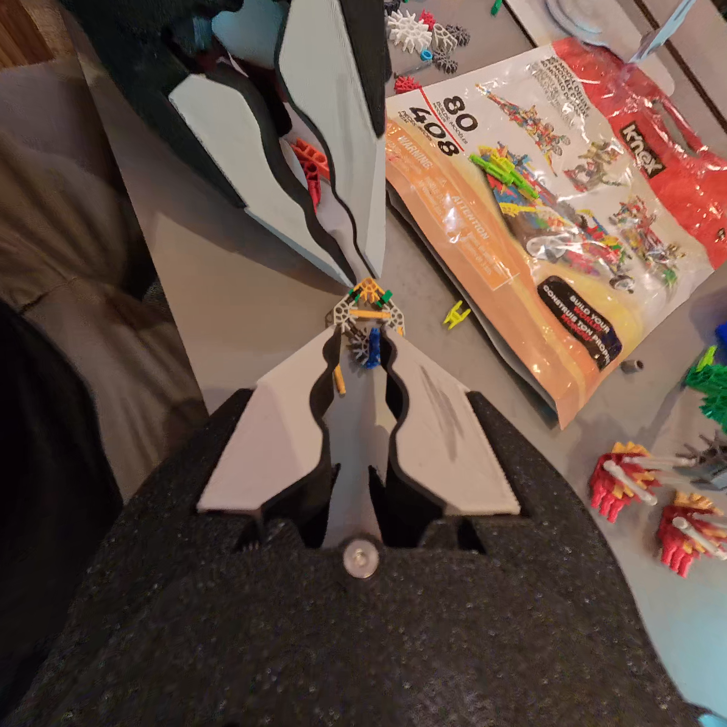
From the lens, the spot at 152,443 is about 223mm away.
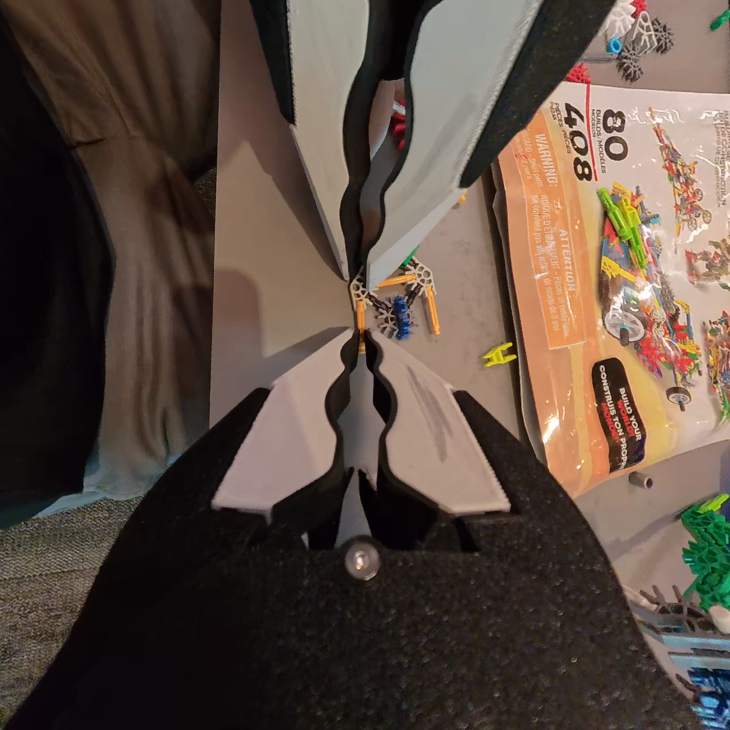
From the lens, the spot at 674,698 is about 41mm away.
